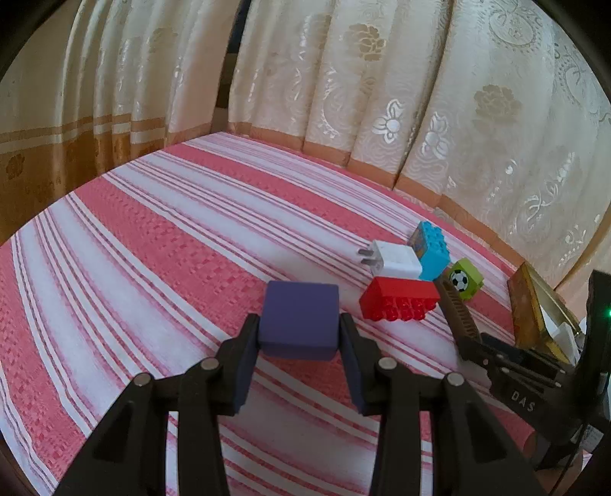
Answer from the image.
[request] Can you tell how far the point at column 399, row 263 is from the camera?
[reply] 20.2 cm.
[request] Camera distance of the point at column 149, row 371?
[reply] 10.5 cm.
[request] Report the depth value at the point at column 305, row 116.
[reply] 38.3 cm.
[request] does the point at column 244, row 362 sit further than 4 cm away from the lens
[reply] Yes.
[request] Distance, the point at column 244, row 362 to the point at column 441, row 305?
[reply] 20.9 cm.
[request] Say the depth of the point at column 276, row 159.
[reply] 37.8 cm.
